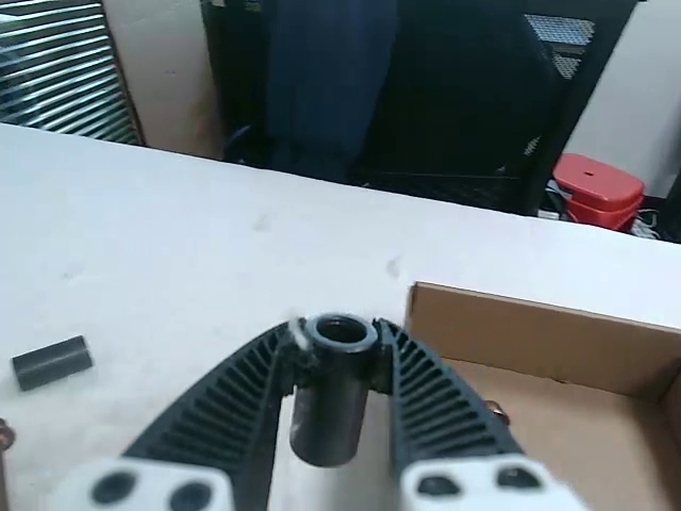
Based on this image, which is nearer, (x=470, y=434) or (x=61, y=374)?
(x=470, y=434)

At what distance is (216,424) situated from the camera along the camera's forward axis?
9.1 centimetres

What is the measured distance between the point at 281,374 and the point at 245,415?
22 mm

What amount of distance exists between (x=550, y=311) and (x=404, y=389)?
0.232 meters

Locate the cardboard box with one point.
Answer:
[553,335]

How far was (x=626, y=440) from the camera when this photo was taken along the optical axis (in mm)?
301

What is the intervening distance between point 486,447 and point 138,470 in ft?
0.193

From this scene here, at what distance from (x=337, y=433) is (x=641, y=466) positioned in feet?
0.820

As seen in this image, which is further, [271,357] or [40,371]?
[40,371]

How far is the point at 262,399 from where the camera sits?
0.101m

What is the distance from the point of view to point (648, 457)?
0.960 feet

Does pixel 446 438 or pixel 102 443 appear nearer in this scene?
pixel 446 438

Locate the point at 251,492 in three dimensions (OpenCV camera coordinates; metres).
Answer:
(-0.017, 0.042, 0.086)

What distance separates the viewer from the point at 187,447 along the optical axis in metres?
0.085

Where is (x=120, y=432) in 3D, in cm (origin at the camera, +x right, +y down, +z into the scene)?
(-12.1, 9.4, 25.5)

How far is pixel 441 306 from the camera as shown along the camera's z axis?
12.44 inches

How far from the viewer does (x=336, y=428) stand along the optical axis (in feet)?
0.419

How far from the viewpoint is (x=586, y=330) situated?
307mm

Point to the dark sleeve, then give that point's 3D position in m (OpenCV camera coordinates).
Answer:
(332, 389), at (-0.004, 0.034, 0.121)
